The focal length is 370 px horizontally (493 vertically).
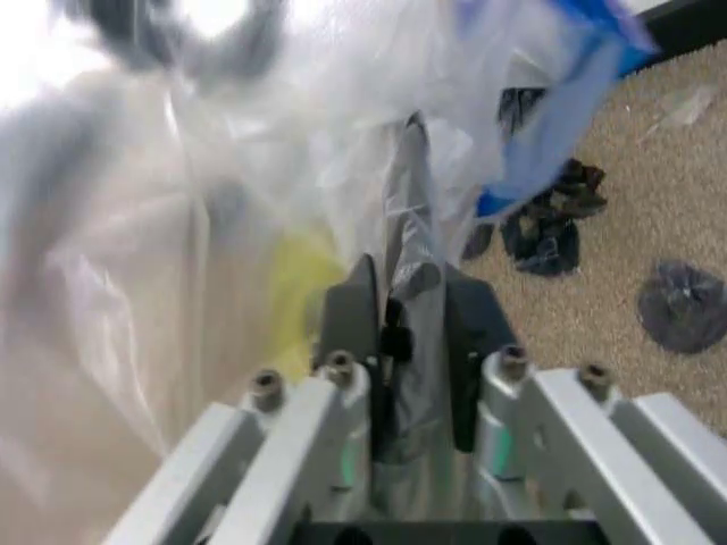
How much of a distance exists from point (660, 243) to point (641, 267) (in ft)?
0.078

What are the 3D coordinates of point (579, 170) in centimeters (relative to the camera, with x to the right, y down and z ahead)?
(22.3, -7.9, 37.3)

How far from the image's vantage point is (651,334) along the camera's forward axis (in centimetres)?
30.5

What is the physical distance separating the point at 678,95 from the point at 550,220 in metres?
0.159

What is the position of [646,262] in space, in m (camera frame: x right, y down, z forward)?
(0.257, -0.008, 0.328)

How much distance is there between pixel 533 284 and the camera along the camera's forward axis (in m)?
0.364

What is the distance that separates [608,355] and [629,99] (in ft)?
0.730

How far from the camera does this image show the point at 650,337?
30.4 centimetres

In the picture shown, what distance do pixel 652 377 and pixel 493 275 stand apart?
0.480 ft

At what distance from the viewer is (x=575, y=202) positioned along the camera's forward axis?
1.216ft

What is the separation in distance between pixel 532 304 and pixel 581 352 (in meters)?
0.053

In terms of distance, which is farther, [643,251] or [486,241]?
[486,241]

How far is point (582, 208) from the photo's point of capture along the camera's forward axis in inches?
14.44

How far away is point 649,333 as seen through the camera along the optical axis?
30.6cm

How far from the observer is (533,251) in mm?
375

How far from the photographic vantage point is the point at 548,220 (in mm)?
377

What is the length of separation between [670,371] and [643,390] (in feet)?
0.072

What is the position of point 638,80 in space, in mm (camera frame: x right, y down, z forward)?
(300, -157, 393)

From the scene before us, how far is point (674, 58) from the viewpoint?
1.265 ft
